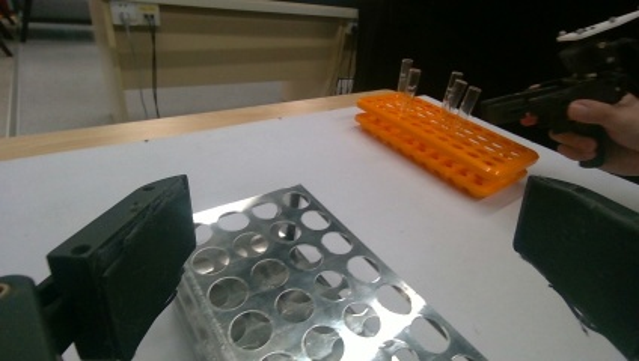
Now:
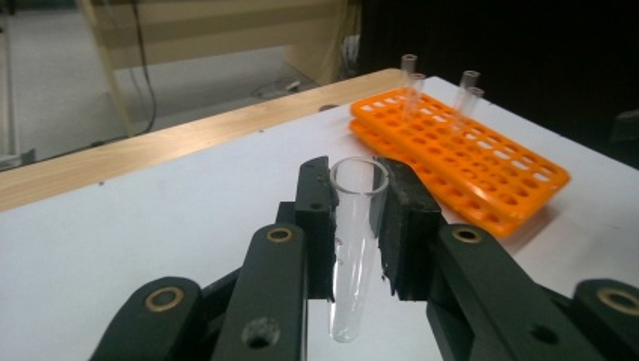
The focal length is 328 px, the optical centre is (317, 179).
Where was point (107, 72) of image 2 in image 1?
[118, 92]
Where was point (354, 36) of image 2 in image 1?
[348, 80]
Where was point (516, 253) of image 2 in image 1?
[495, 212]
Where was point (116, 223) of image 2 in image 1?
[165, 166]
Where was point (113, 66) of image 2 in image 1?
[124, 87]
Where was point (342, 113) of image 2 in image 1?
[349, 112]
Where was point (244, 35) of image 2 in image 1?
[249, 68]
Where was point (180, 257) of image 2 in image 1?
[221, 191]
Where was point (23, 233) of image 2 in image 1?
[87, 166]
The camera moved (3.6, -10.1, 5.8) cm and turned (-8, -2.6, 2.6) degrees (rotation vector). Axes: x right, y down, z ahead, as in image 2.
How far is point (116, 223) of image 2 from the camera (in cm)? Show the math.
Match in image 1: (165, 166)
Lens distortion: small
Without the rotation = (165, 166) rotated by (8, 2.6, -2.6) degrees = (179, 127)
Parallax in y = 127 - 223 = -96 px
Pixels from centre = 127 - 179 = -52 px
Depth = (focal length * move down - pixels from centre * move ahead) / parallax = (328 * (-10.1) - (-52) * 5.8) / (-96) = (-3312.8 - (-301.6)) / (-96) = -3011.2 / (-96) = 31.4 cm
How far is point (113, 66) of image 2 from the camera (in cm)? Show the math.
Match in image 1: (124, 87)
Lens distortion: small
Without the rotation = (124, 87) rotated by (8, 2.6, -2.6) degrees = (130, 47)
Parallax in y = 47 - 66 = -19 px
Pixels from centre = 47 - 179 = -132 px
Depth = (focal length * move down - pixels from centre * move ahead) / parallax = (328 * (-10.1) - (-132) * 5.8) / (-19) = (-3312.8 - (-765.6)) / (-19) = -2547.2 / (-19) = 134.1 cm
